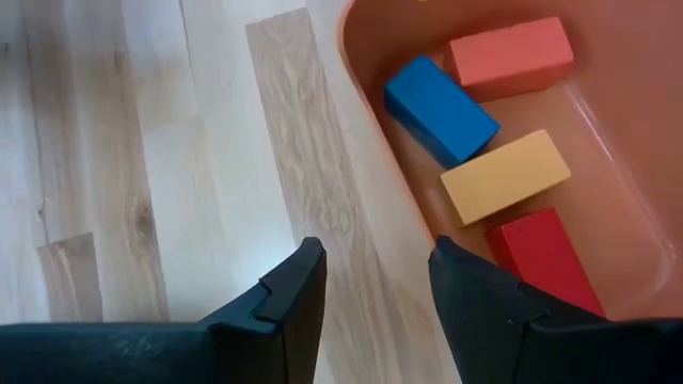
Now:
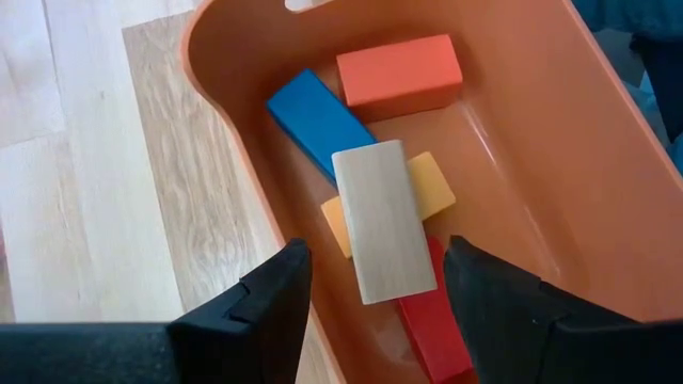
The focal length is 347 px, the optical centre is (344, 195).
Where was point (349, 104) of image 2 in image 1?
[464, 84]
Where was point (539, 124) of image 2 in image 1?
[660, 98]
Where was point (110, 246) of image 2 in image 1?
[238, 215]
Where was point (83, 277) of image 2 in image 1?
[216, 241]
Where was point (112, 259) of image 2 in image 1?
[240, 226]
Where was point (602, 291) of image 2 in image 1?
out of view
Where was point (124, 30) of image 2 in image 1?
[247, 26]
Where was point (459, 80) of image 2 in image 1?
[570, 59]
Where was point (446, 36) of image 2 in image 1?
[556, 18]
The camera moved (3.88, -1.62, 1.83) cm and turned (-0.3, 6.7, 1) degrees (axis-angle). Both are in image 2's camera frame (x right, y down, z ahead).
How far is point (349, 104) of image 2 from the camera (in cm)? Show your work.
In image 1: (464, 84)
Lens distortion: small
Without the rotation = (464, 84) rotated by (0.3, -6.7, -1) degrees = (418, 84)
Parallax in x = 418 − 349 = 69 px
Pixels from centre = 418 − 344 = 74 px
Depth = (focal length × move right − pixels from centre × move ahead) / parallax = (347 × 3.88 − 74 × 1.83) / 69 = (1346.36 − 135.42) / 69 = 1210.94 / 69 = 17.5 cm
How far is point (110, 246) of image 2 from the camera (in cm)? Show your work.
In image 1: (238, 215)
Lens distortion: small
Without the rotation = (238, 215) rotated by (0.3, -6.7, -1) degrees = (192, 216)
Parallax in x = 192 − 110 = 82 px
Pixels from centre = 192 − 344 = -152 px
Depth = (focal length × move right − pixels from centre × move ahead) / parallax = (347 × 3.88 − (-152) × 1.83) / 82 = (1346.36 − (-278.16)) / 82 = 1624.52 / 82 = 19.8 cm
